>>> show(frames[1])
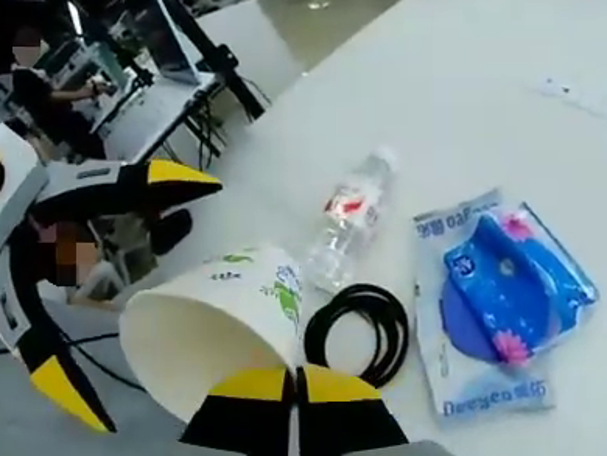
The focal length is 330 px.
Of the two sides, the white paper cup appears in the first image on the left.
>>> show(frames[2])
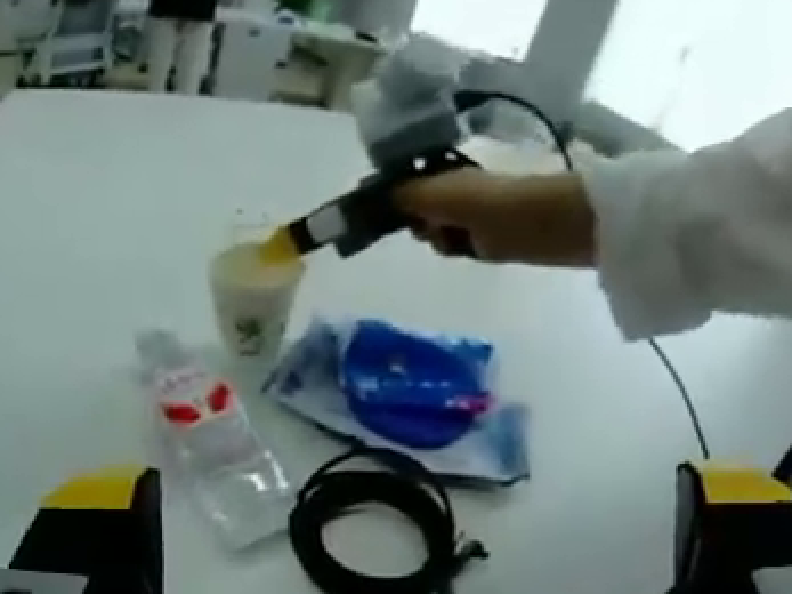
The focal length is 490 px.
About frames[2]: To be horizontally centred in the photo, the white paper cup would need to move right.
